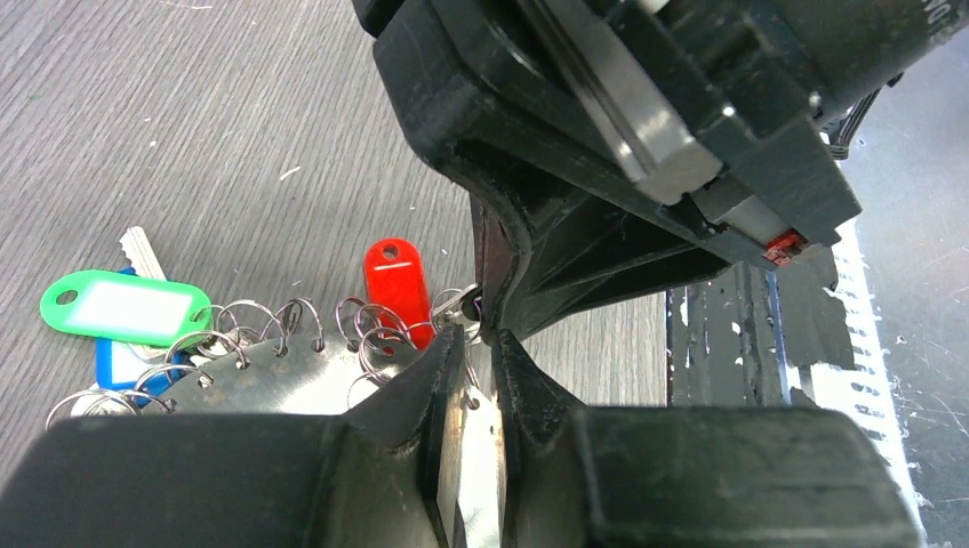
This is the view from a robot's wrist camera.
Operator: Estimate the green tag at (98, 303)'s real width, not how big it looks in the image.
Robot: 2.1 cm
Operator: How far is the green tag at (98, 303) from where the picture was taken?
Robot: 15.3 cm
